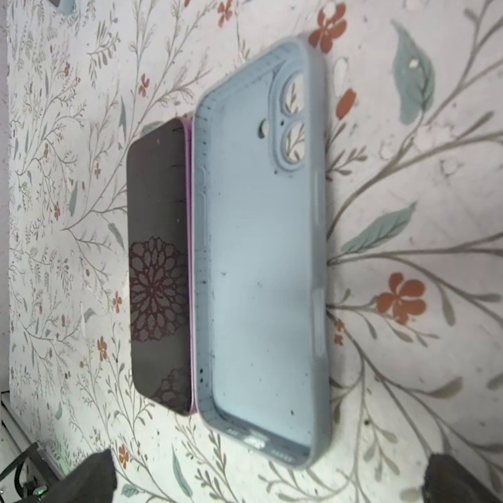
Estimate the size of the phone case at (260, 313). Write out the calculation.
True span ≈ 15.8 cm
Edge pixels: (256, 59), (263, 452)
Span in pixels = √((263 - 256)² + (452 - 59)²) = 393 px
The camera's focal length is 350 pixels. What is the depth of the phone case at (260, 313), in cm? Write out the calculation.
Depth = focal length · true span / span in pixels = 350 · 15.8 / 393 = 14.1 cm
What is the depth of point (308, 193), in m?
0.128
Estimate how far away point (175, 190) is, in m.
0.184
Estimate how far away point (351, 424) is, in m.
0.122
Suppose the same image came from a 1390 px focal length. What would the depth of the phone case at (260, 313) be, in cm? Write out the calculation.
Depth = focal length · true span / span in pixels = 1390 · 15.8 / 393 = 55.9 cm
